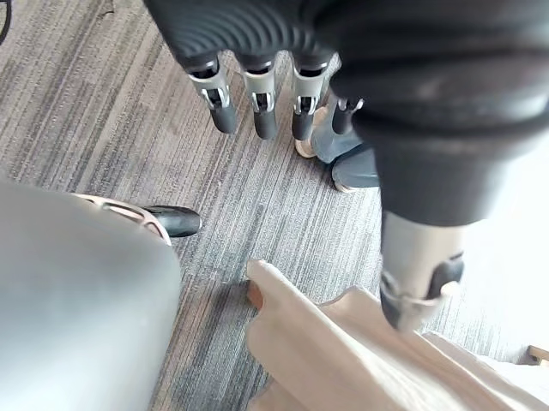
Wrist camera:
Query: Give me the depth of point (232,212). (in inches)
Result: 23.5 in
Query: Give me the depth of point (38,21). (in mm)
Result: 477 mm
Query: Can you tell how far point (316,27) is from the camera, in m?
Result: 0.059 m
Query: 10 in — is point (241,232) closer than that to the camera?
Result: no
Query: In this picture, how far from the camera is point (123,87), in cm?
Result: 52.7 cm
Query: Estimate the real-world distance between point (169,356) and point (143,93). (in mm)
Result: 547 mm
